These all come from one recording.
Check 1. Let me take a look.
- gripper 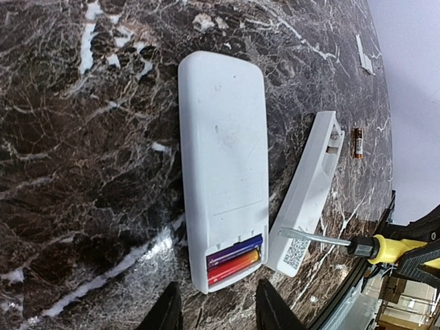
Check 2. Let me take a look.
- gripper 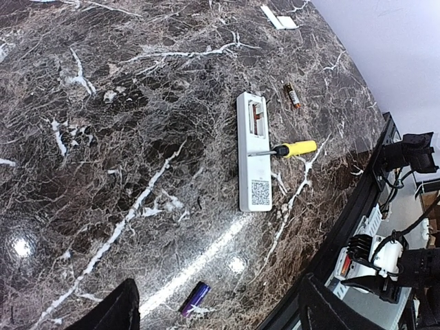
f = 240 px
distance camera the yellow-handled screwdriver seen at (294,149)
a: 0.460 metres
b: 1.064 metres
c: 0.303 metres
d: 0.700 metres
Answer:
c: 0.303 metres
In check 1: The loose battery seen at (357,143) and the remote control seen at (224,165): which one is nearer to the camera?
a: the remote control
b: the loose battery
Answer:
a: the remote control
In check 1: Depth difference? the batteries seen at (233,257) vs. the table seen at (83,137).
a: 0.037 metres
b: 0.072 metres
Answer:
a: 0.037 metres
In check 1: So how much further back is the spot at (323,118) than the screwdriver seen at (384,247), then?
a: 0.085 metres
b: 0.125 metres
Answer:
a: 0.085 metres
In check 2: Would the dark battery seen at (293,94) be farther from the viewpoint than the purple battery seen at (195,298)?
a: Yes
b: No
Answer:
a: Yes
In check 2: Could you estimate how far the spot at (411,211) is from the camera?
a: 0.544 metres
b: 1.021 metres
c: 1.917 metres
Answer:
a: 0.544 metres
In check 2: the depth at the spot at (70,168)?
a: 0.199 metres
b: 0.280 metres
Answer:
a: 0.199 metres
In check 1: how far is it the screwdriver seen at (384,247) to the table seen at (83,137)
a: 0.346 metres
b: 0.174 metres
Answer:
b: 0.174 metres
